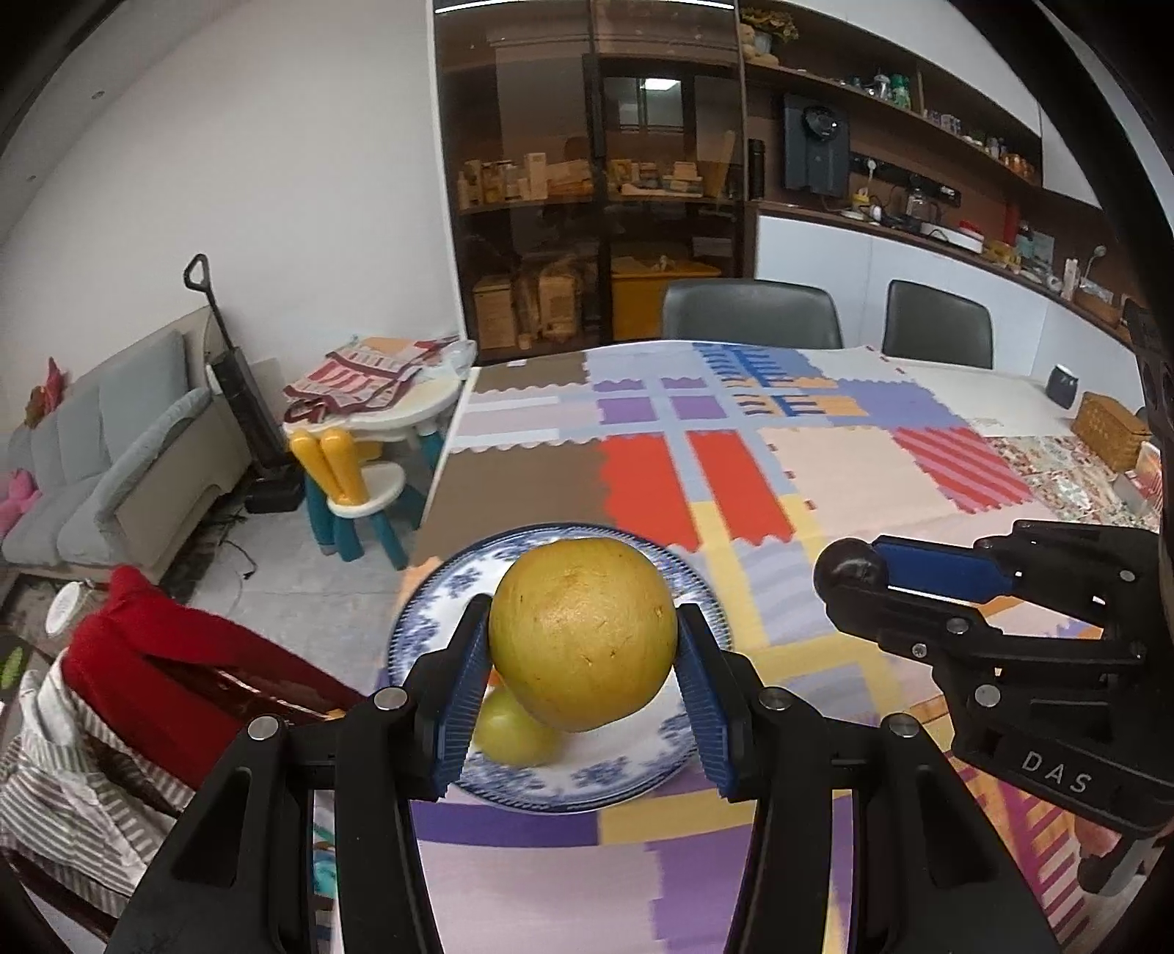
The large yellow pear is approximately 0.046 m in width.
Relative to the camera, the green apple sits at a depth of 0.193 m.
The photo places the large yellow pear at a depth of 0.094 m.
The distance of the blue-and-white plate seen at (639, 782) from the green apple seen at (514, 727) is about 0.070 m.
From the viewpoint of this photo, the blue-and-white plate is 0.195 m away.
